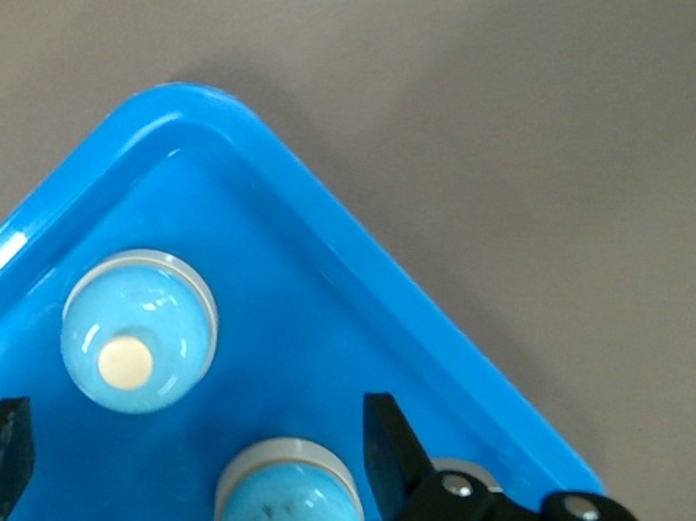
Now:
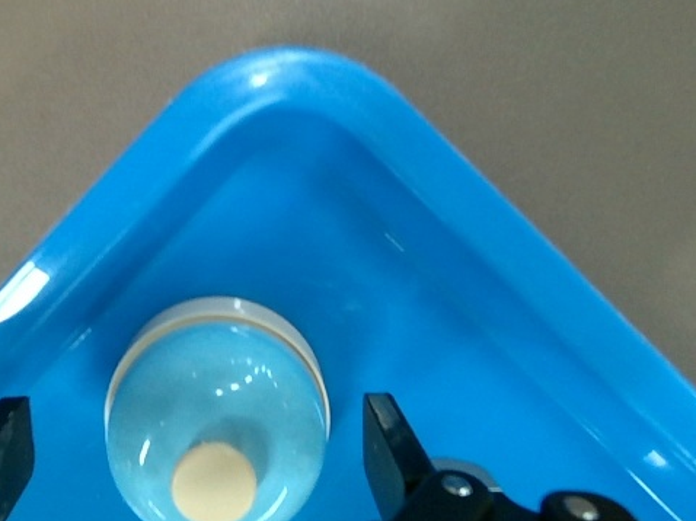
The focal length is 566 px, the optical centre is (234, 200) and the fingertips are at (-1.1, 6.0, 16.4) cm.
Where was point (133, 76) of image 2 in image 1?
[90, 93]
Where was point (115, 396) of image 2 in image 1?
[69, 307]
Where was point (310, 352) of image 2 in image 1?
[210, 293]
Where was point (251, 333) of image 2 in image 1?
[163, 273]
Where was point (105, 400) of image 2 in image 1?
[63, 309]
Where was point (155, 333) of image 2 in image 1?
[99, 270]
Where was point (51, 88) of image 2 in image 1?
[34, 98]
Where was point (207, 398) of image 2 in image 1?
[130, 311]
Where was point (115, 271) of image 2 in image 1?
[72, 227]
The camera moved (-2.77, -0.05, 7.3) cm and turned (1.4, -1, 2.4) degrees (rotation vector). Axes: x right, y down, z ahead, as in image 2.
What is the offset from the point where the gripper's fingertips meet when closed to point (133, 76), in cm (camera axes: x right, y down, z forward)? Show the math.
In image 1: (90, 93)
Lens distortion: small
Without the rotation = (90, 93) rotated by (-1.4, 1, -2.4) degrees = (97, 114)
Parallax in y = 114 - 76 = 38 px
Pixels from centre = 114 - 200 = -86 px
Depth = (focal length * move down - pixels from centre * move ahead) / parallax = (566 * (-0.05) - (-86) * 7.3) / 38 = (-28.3 - (-627.8)) / 38 = 599.5 / 38 = 15.8 cm
Right of the camera = (x - centre x) * depth / focal length = (133 - 234) * 15.8 / 566 = -2.8 cm
Down from the camera = (y - centre y) * depth / focal length = (76 - 200) * 15.8 / 566 = -3.5 cm
Offset = (right, down, depth) - fingertips = (-2.8, -3.5, 15.8) - (-1.1, 6.0, 16.4) = (-1.7, -9.5, -0.6) cm
Between the fingers? no
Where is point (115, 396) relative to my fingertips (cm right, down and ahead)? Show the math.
In image 1: (69, 307)
Lens distortion: small
Without the rotation = (69, 307) rotated by (-1.4, 1, -2.4) degrees = (84, 327)
Parallax in y = 327 - 396 = -69 px
Pixels from centre = 327 - 200 = 127 px
Depth = (focal length * move down - pixels from centre * move ahead) / parallax = (566 * (-0.05) - 127 * 7.3) / (-69) = (-28.3 - 927.1) / (-69) = -955.4 / (-69) = 13.8 cm
Right of the camera = (x - centre x) * depth / focal length = (115 - 234) * 13.8 / 566 = -2.9 cm
Down from the camera = (y - centre y) * depth / focal length = (396 - 200) * 13.8 / 566 = 4.8 cm
Offset = (right, down, depth) - fingertips = (-2.9, 4.8, 13.8) - (-1.1, 6.0, 16.4) = (-1.8, -1.2, -2.6) cm
Between the fingers? maybe
